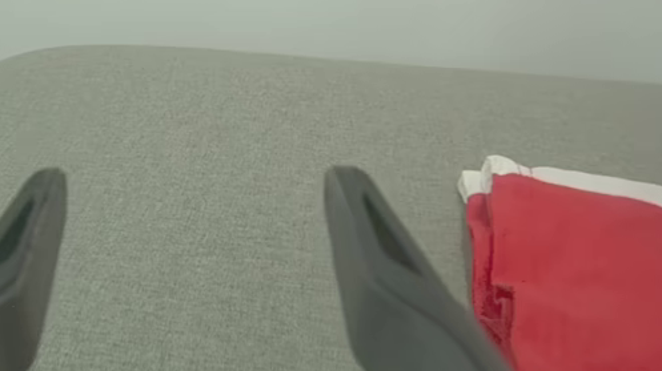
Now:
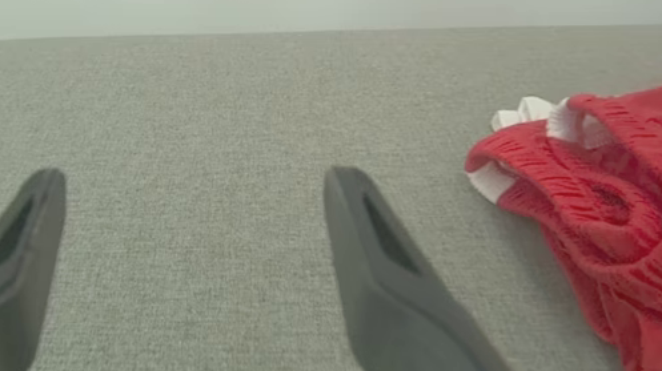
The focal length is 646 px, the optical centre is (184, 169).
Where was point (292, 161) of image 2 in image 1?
[469, 212]
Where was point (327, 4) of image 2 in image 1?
[471, 40]
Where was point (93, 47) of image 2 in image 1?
[242, 64]
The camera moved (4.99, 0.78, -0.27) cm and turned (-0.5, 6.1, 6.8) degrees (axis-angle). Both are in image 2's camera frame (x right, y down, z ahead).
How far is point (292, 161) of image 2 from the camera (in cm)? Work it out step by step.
Same point in image 1: (469, 212)
Lens distortion: small
Corrected for the turn = (469, 212) rotated by (0.5, -6.1, -6.8) degrees = (393, 176)
Shift in x = 393 - 292 = 101 px
Pixels from centre = 393 - 184 = 209 px
Depth = (focal length · move right - pixels from centre · move ahead) / shift = (646 · 4.99 - 209 · (-0.27)) / 101 = (3223.54 - (-56.43)) / 101 = 3279.97 / 101 = 32.5 cm
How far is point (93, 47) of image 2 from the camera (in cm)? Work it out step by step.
Same point in image 1: (242, 64)
Lens distortion: small
Corrected for the turn = (242, 64) rotated by (0.5, -6.1, -6.8) degrees = (160, 56)
Shift in x = 160 - 93 = 67 px
Pixels from centre = 160 - 184 = -24 px
Depth = (focal length · move right - pixels from centre · move ahead) / shift = (646 · 4.99 - (-24) · (-0.27)) / 67 = (3223.54 - 6.48) / 67 = 3217.06 / 67 = 48.0 cm
